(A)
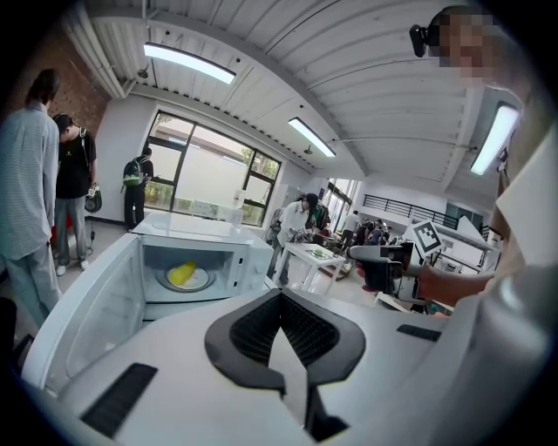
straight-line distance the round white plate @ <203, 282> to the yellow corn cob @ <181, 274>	9 cm
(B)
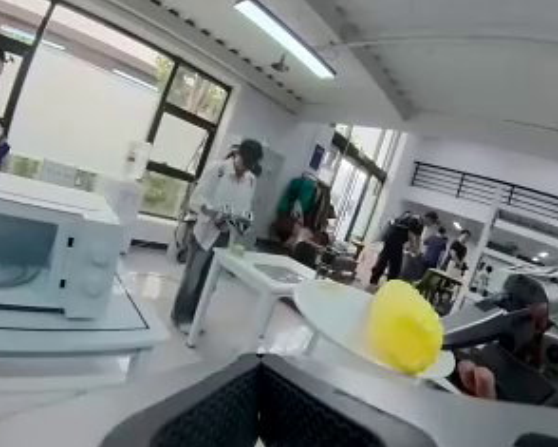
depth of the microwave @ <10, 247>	61 cm
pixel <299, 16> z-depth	240 cm
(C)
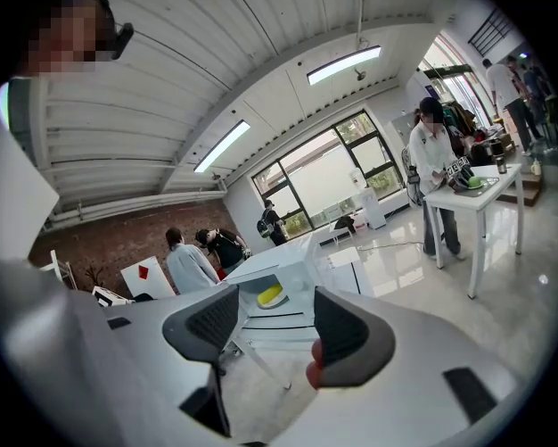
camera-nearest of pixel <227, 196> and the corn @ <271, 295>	the corn @ <271, 295>
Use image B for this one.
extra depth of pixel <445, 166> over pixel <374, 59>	425 cm
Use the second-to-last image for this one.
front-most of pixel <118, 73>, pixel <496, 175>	pixel <118, 73>
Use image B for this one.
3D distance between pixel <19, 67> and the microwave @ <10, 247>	326 cm
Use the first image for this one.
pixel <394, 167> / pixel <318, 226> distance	324 cm
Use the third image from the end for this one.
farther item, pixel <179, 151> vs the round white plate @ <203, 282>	pixel <179, 151>
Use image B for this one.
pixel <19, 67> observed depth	225 cm
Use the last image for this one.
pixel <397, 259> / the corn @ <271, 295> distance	181 cm
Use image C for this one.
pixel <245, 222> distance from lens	414 cm
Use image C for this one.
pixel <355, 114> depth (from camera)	259 cm
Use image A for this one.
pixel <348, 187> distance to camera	585 cm
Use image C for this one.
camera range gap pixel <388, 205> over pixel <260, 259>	189 cm
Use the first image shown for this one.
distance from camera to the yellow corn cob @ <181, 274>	40 cm
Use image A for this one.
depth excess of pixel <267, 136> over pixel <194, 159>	45 cm
